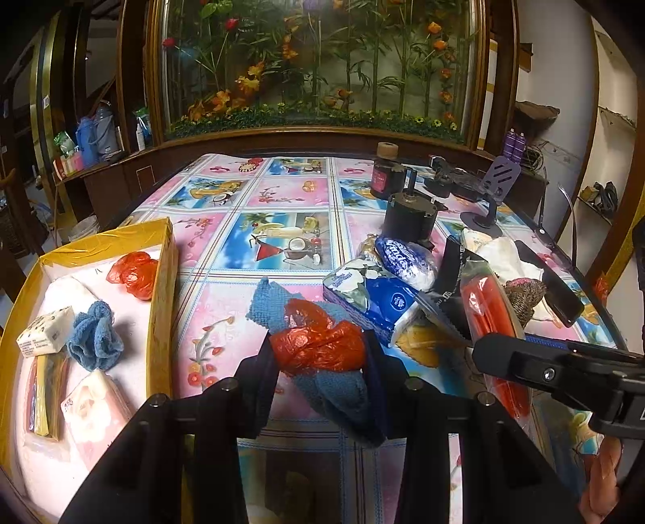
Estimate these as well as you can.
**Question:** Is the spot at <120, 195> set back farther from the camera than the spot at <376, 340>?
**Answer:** yes

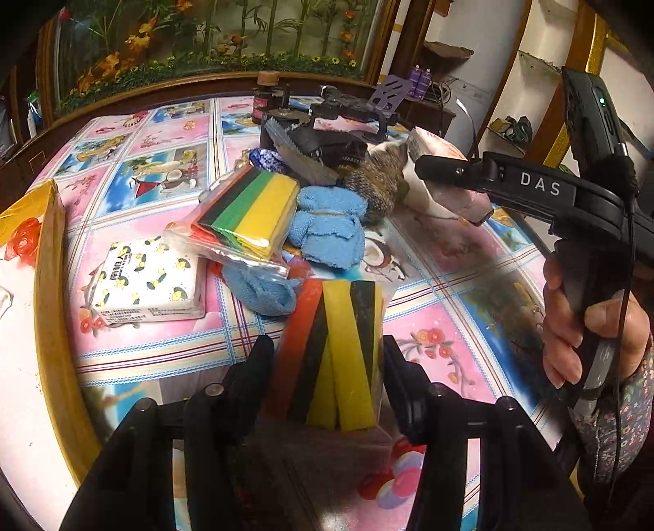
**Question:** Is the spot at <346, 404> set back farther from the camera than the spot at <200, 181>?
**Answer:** no

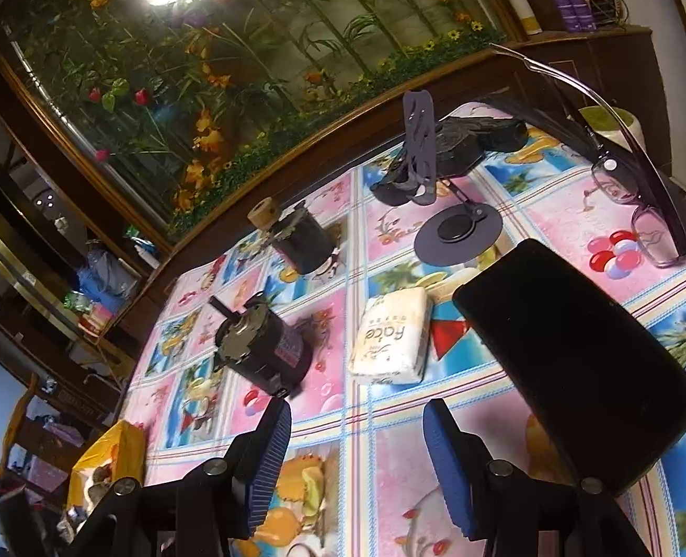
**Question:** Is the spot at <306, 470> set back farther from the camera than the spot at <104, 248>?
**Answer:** no

